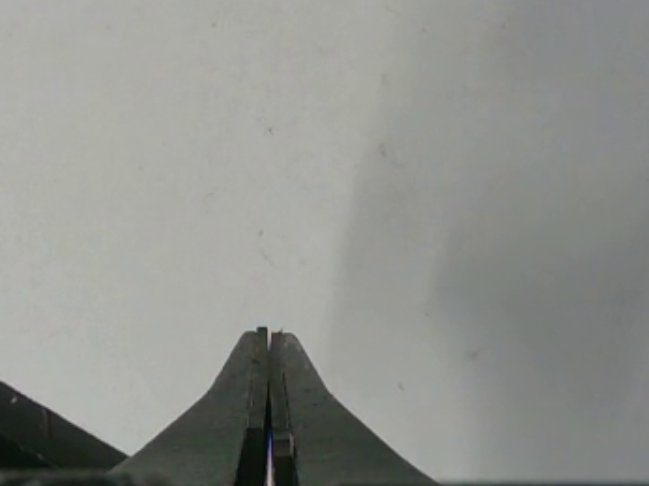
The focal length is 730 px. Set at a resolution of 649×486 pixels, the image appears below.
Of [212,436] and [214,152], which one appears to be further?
[214,152]

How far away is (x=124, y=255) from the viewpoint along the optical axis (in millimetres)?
270

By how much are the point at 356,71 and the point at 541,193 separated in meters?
0.065

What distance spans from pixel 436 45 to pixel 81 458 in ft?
0.712

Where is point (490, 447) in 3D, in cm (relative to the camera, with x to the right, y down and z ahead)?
(4.6, 5.7, 20.6)

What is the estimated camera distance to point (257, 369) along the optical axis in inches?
4.54

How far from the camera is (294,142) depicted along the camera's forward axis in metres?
0.231

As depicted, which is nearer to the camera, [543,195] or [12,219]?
[543,195]

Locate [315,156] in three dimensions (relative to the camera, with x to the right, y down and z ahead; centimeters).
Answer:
(-0.3, -2.7, 22.8)

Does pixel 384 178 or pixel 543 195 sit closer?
pixel 543 195

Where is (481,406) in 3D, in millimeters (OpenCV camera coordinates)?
(44, 46, 206)

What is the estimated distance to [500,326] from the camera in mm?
203

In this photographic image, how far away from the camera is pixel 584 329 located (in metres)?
0.192

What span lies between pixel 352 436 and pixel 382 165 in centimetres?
13.6

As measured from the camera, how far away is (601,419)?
0.191 metres

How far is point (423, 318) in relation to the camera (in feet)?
0.700

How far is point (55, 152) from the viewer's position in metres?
0.285

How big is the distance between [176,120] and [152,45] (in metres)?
0.029

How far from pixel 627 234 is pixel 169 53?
160 mm

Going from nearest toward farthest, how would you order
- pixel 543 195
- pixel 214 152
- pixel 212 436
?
1. pixel 212 436
2. pixel 543 195
3. pixel 214 152

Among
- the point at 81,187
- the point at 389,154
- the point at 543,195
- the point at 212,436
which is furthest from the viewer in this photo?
the point at 81,187

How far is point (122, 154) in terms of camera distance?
0.268 meters

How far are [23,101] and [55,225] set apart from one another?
5.3cm
